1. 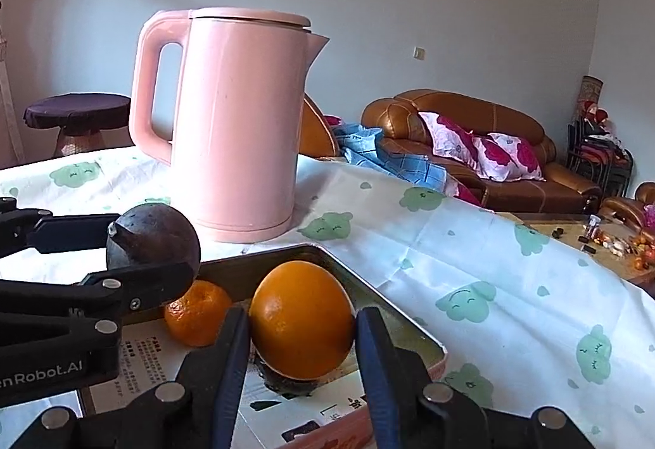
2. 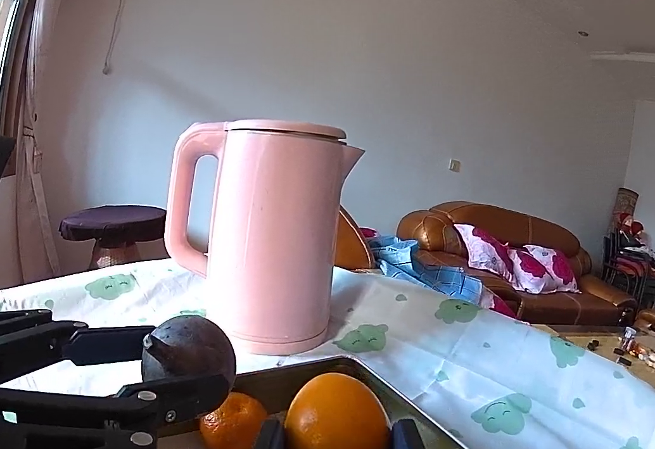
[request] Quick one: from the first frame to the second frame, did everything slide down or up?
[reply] Down
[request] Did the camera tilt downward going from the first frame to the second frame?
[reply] No
